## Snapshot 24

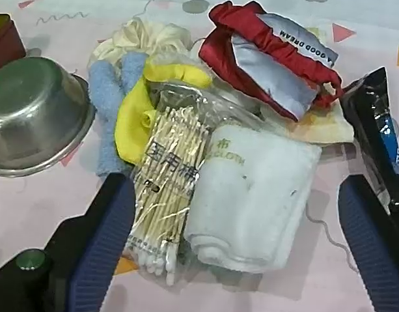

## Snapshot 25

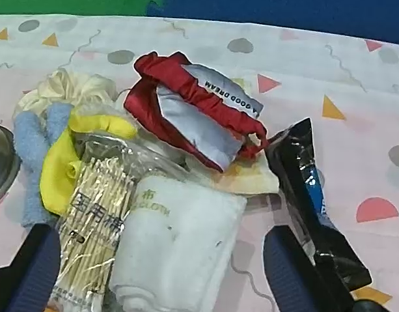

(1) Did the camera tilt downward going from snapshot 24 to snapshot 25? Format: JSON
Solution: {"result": "no"}
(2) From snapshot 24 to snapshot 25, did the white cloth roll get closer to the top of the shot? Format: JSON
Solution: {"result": "no"}
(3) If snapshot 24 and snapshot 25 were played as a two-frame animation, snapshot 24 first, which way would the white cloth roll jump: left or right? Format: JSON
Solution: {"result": "left"}
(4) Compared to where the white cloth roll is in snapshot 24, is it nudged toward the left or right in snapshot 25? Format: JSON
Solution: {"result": "left"}
